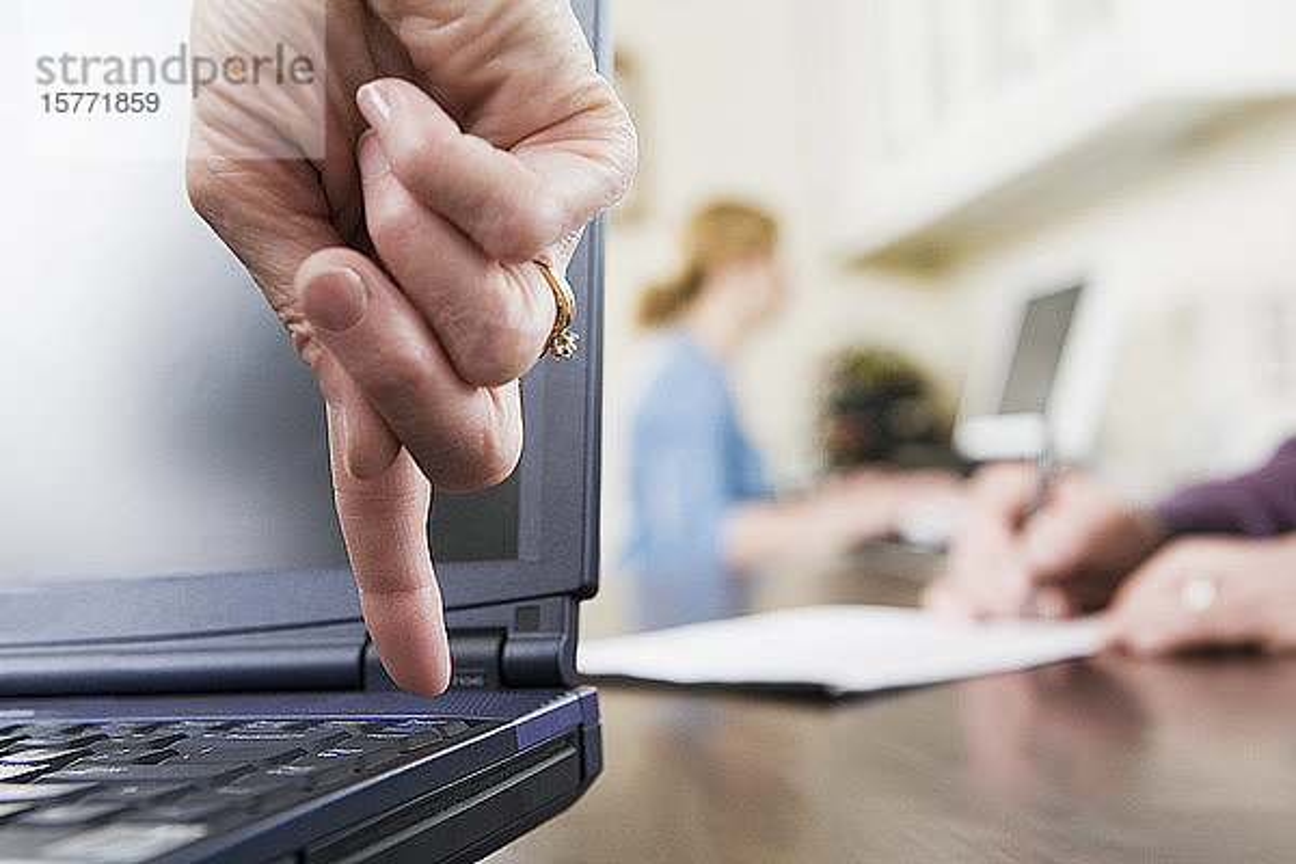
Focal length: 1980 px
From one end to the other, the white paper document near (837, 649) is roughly 25.6 centimetres.
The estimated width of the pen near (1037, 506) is 1.1 centimetres.
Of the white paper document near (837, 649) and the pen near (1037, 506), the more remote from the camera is the pen.
